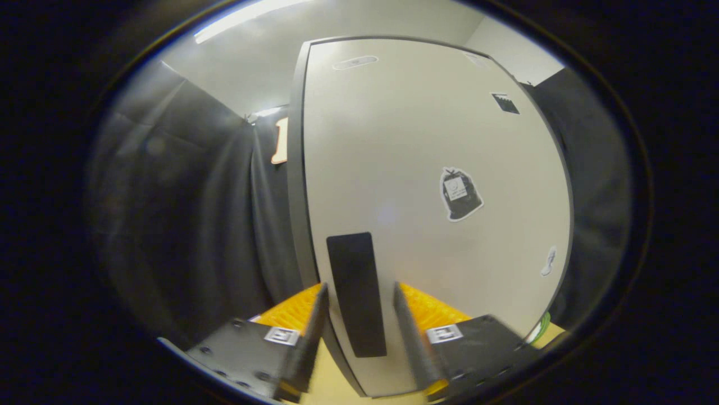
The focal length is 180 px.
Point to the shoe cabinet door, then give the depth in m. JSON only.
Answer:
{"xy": [427, 140], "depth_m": 0.140}

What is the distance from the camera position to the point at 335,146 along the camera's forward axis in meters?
0.140

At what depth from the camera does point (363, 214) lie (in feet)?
0.445

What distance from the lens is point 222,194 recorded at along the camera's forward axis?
56.5 centimetres

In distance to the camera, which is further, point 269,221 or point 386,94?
point 269,221

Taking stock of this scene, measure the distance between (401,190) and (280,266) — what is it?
0.635 m

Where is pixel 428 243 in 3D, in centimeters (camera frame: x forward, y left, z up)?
(13.4, -4.9, -3.0)

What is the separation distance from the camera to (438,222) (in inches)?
5.32

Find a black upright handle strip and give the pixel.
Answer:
[356,292]

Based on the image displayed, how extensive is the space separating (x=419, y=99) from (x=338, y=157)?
0.344ft

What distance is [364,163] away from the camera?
139mm

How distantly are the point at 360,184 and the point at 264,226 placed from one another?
62.8 centimetres

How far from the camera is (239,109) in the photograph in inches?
27.46

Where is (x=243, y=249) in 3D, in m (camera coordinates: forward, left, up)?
(0.589, 0.470, -0.176)

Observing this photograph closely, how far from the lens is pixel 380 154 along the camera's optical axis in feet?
0.458

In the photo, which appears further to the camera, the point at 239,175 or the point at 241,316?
the point at 239,175

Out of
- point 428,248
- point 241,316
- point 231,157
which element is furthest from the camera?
point 231,157

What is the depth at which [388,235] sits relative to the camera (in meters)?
0.134

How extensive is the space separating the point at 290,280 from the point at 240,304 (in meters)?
0.255

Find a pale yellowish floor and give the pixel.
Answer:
(328,383)
